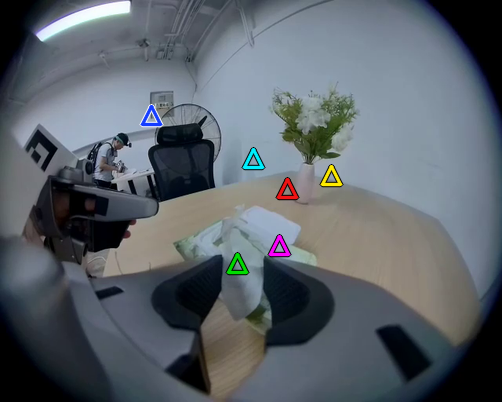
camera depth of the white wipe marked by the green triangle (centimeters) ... 10.3
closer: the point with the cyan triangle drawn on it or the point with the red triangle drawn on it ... point with the red triangle drawn on it
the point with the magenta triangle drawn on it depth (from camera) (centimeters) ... 12.9
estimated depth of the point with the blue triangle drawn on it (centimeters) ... 157.7
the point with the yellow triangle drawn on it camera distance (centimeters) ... 62.8
